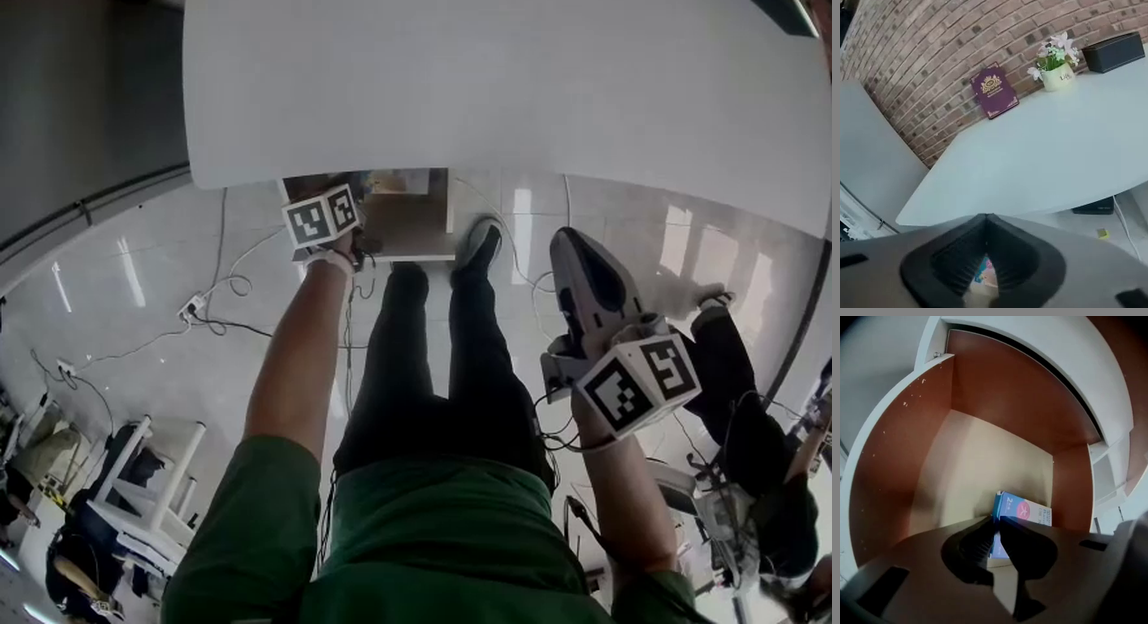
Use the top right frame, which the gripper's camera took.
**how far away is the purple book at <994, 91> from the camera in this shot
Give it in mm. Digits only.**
574

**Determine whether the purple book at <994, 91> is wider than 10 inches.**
No.

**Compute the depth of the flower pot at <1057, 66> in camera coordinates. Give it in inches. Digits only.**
16.2

